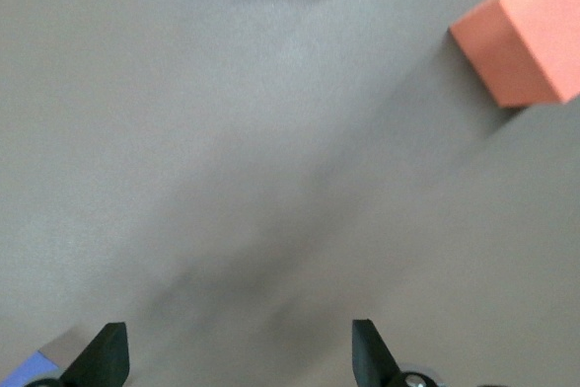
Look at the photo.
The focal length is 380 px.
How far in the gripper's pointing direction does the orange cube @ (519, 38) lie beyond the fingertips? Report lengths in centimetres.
Roughly 4 cm.
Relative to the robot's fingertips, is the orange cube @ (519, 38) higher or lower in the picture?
The orange cube @ (519, 38) is higher in the picture.
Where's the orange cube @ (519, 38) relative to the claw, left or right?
Should be right.
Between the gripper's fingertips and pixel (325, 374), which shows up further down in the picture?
In the picture, pixel (325, 374) appears further down.
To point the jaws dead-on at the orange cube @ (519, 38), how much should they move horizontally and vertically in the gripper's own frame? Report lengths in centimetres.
The gripper should go 14 cm right and 13 cm up.
